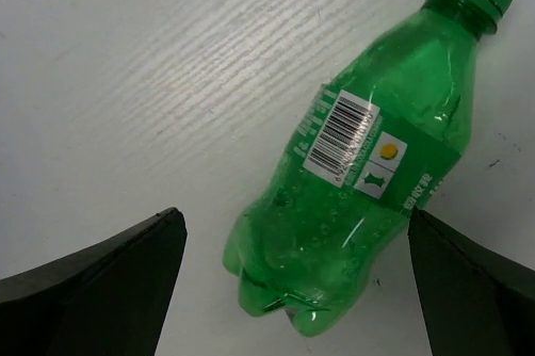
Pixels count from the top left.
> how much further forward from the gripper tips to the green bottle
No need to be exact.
Along the gripper's pointing direction, the green bottle lies ahead of the fingertips by 2 centimeters.
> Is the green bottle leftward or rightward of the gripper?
In this image, the green bottle sits on the gripper's right.
